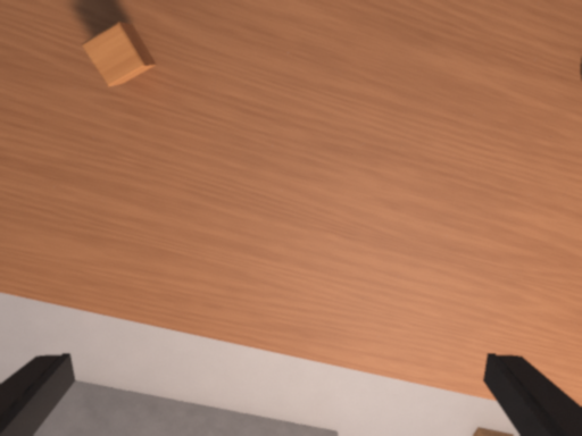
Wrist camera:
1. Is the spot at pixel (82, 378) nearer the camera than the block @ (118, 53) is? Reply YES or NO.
NO
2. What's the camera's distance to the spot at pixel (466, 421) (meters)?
About 1.312 m.
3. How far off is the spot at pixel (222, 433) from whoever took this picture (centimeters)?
117.3 cm.
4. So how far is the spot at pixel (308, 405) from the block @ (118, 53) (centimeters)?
I get 122.6 cm.
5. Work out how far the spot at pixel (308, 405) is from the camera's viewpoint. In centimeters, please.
Estimated at 126.1 cm.
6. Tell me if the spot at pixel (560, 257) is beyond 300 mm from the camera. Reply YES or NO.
YES
